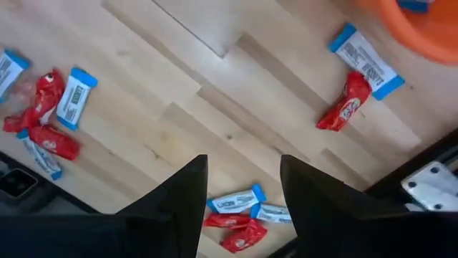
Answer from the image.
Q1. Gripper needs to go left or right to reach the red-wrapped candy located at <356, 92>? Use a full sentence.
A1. The red-wrapped candy located at <356, 92> is positioned to the gripper's right.

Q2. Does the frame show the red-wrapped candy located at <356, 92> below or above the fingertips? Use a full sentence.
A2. The red-wrapped candy located at <356, 92> appears above the fingertips in the frame.

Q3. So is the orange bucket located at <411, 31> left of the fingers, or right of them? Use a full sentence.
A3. The orange bucket located at <411, 31> lies to the gripper's right.

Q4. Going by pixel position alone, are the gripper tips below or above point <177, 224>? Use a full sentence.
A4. The gripper tips appear above point <177, 224> in the photo.

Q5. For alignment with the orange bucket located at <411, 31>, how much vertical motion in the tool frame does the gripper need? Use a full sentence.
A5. According to the wrist camera, the orange bucket located at <411, 31> sits relative to the claw's center line at 2.4 inches up.

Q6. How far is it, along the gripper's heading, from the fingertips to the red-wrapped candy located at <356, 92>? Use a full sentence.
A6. Depth-wise, along the approach, the red-wrapped candy located at <356, 92> lies in front of the fingers by 6.6 inches.

